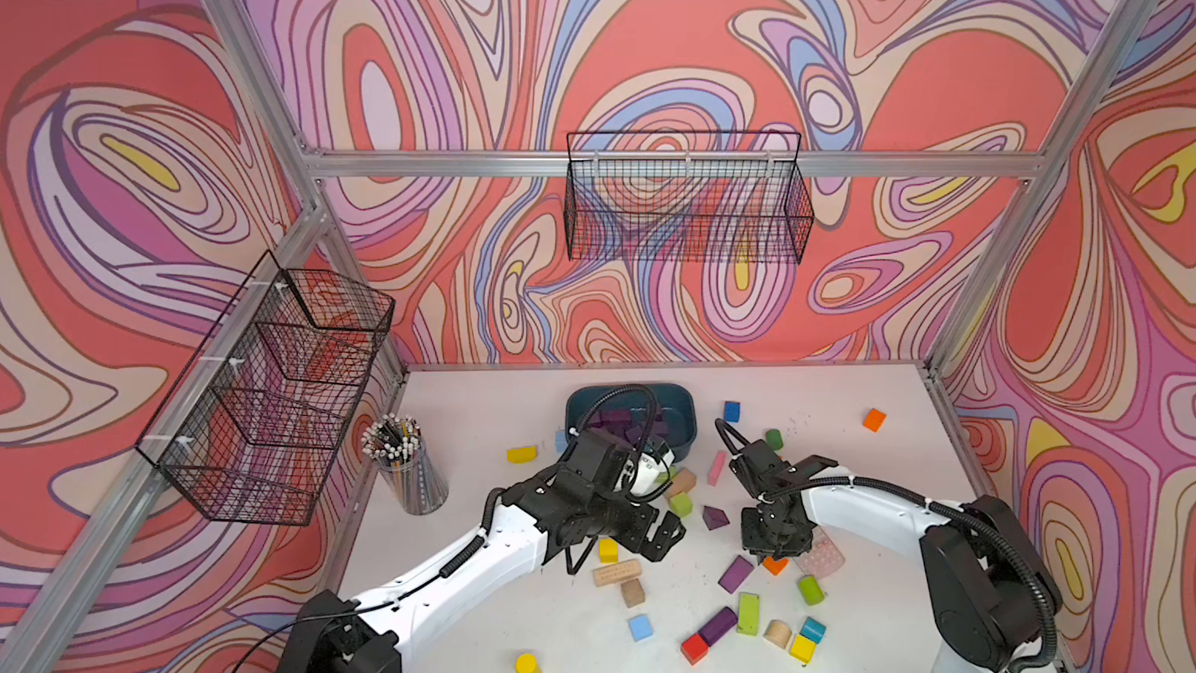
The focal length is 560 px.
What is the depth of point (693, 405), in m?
1.078
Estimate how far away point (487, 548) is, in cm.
52.4
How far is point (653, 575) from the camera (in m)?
0.923
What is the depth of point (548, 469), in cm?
64.9
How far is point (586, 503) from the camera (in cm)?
63.2
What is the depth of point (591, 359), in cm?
126.2
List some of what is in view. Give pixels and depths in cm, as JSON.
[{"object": "purple long brick", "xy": [725, 618], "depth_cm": 86.1}, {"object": "purple brick", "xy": [739, 570], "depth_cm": 92.6}, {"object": "natural wood cylinder", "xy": [778, 631], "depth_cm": 86.1}, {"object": "pen holder cup", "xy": [395, 446], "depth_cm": 86.7}, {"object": "teal small cube", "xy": [815, 631], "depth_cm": 84.5}, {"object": "green cylinder near calculator", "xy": [809, 587], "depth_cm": 89.2}]
